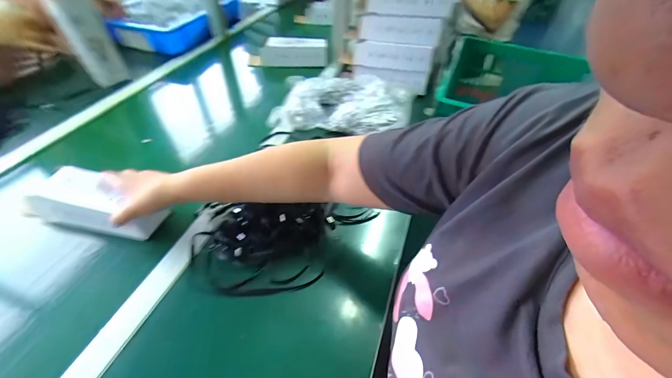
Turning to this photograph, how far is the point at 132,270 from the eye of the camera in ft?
1.431

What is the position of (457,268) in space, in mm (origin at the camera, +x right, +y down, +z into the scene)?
(99, 64, 231)

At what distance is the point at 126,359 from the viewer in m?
0.364

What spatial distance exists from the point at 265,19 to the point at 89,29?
722 millimetres

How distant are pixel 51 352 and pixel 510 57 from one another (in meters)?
1.284

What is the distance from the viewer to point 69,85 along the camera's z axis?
83.4cm

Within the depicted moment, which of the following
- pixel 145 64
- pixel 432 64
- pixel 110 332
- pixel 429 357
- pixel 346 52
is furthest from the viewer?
pixel 145 64

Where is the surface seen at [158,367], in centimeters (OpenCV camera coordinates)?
(-23.8, 23.8, 38.0)

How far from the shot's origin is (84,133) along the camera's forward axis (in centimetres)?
85.9

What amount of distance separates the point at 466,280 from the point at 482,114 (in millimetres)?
140

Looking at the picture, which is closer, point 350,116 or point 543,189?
point 543,189

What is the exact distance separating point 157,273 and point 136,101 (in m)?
0.705

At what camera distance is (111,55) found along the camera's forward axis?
75.1cm

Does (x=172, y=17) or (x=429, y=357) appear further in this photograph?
(x=172, y=17)

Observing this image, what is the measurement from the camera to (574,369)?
6.13 inches

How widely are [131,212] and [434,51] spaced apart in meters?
0.724

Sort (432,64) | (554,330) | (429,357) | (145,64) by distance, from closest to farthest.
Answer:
(554,330)
(429,357)
(432,64)
(145,64)

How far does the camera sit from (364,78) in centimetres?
71.3

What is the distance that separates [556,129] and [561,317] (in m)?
0.120

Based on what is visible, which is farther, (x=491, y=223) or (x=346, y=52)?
(x=346, y=52)

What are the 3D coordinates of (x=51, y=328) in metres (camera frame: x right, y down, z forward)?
(-0.387, 0.189, 0.386)

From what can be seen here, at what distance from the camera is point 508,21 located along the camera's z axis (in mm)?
1283

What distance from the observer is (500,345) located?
0.187m
